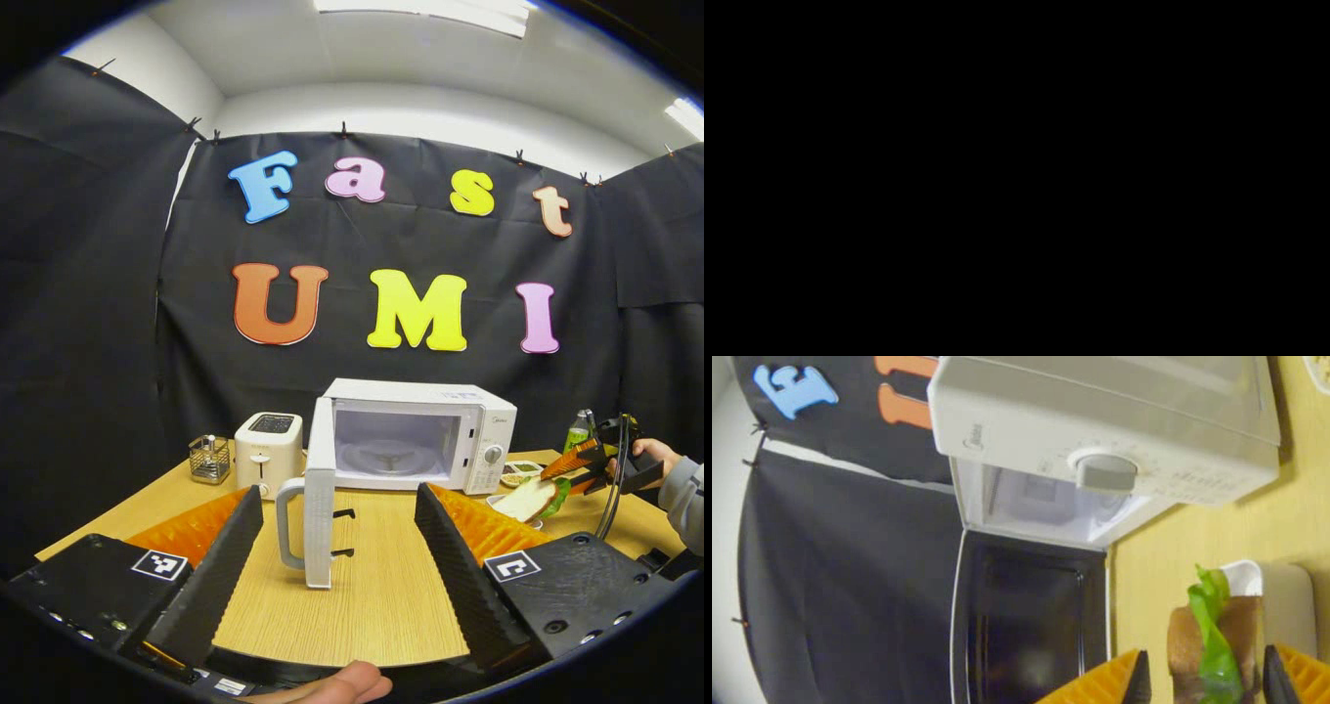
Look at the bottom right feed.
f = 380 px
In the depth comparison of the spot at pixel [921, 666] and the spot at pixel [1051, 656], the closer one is the spot at pixel [1051, 656].
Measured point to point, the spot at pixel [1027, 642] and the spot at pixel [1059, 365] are 44 cm apart.
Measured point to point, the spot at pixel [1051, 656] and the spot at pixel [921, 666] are 97 cm apart.
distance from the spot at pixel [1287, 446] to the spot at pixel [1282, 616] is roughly 15 cm
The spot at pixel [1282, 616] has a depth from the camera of 17 cm.
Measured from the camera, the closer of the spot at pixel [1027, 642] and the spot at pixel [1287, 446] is the spot at pixel [1287, 446].
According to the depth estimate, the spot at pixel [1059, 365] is 20 cm from the camera.
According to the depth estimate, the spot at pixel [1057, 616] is 55 cm from the camera.
